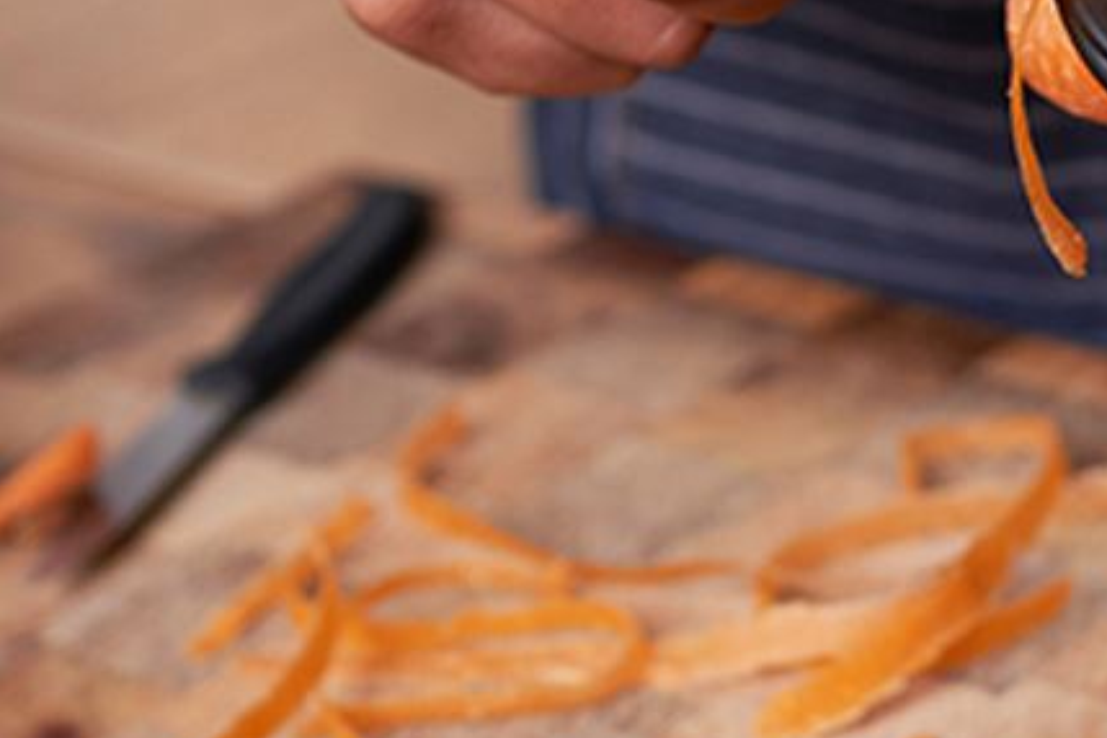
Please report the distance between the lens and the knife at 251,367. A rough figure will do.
I'd say 80 centimetres.
